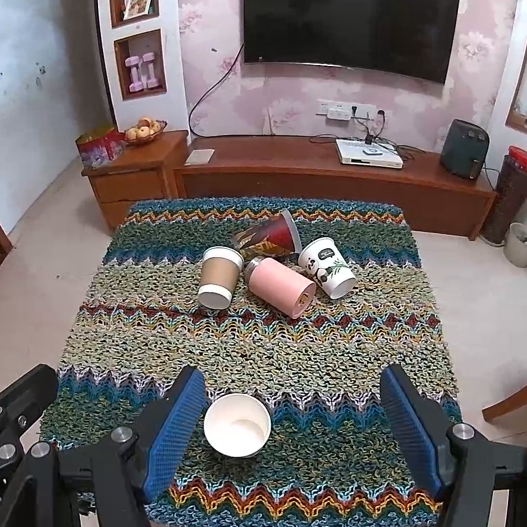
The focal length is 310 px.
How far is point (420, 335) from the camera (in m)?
0.475
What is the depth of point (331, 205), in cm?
68.9
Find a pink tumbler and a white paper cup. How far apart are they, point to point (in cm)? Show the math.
Pink tumbler: pixel (282, 287), depth ≈ 46.0 cm
White paper cup: pixel (237, 427), depth ≈ 31.2 cm
Offset across the image ≈ 16.0 cm
Depth offset = 46.0 - 31.2 = 14.8 cm
Straight-line distance = √(offset across the image² + depth offset²) = √(16.0² + 14.8²) = 21.8 cm
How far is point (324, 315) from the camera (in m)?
0.496
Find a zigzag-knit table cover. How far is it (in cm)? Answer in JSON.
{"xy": [332, 472], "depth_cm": 34.3}
